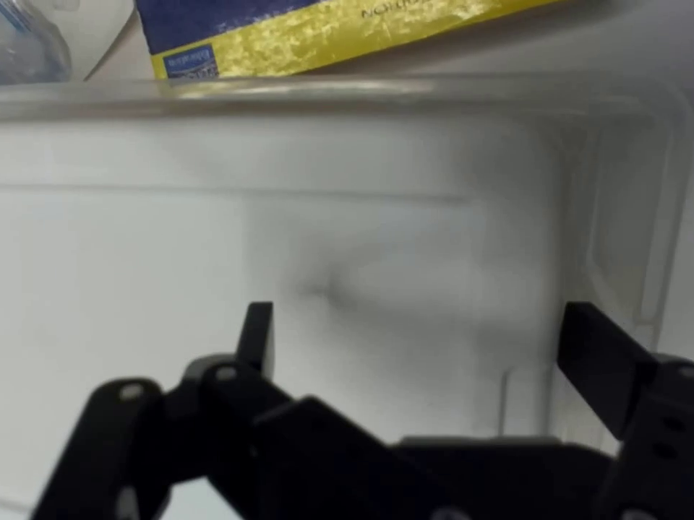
Range to the surface at (614, 286)? Give it in metres.

0.241

How much distance separates the camera from the surface at (327, 84)? Give it in metres.

0.234

From the surface at (372, 278), how far is the surface at (658, 294)? Give it in metres.

0.154

Work out how far the lid at pixel (65, 289) is from the camera's viewpoint. Give it in metres.

0.182

